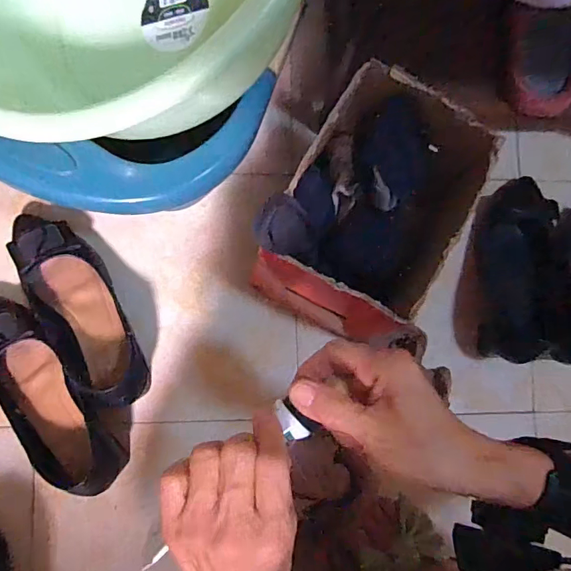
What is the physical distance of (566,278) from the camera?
0.56 meters

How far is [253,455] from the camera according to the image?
0.23m

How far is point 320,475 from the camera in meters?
0.48

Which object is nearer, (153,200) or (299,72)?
(153,200)

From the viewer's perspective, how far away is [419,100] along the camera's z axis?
0.48 m

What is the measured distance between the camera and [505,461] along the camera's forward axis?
0.907 feet

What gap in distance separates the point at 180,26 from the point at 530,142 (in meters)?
0.46

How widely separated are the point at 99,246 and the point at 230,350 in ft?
0.63

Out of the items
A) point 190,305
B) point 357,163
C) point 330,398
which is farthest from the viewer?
point 190,305

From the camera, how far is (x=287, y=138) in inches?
24.16

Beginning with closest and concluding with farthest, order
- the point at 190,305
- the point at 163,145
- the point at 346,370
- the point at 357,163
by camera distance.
1. the point at 346,370
2. the point at 163,145
3. the point at 357,163
4. the point at 190,305

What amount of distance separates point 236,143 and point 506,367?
40.8 cm

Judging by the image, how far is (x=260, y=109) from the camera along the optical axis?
447 mm

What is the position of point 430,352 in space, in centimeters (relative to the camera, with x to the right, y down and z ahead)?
(18.2, 8.7, 59.6)

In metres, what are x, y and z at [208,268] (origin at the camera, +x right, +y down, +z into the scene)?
(-0.092, -0.018, 0.561)

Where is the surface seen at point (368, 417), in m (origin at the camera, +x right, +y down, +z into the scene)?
(0.046, 0.075, 0.259)

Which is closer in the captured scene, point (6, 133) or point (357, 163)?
point (6, 133)

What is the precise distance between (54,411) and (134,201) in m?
0.24

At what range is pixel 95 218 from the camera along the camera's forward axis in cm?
54.6

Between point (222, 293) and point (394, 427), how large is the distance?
13.15 inches

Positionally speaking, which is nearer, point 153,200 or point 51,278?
point 153,200

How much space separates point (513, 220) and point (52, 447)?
0.60 metres

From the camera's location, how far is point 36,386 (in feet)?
1.59
